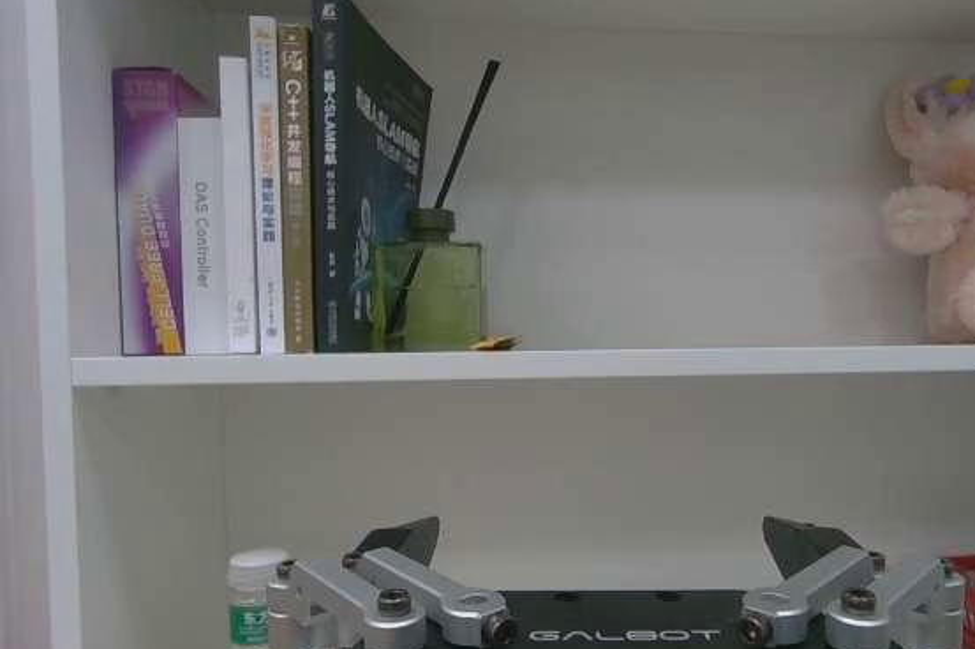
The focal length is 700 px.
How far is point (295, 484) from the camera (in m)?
0.68
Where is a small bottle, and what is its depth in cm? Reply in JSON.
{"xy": [429, 274], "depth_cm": 56.6}
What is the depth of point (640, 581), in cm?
72.3
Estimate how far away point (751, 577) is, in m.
0.73
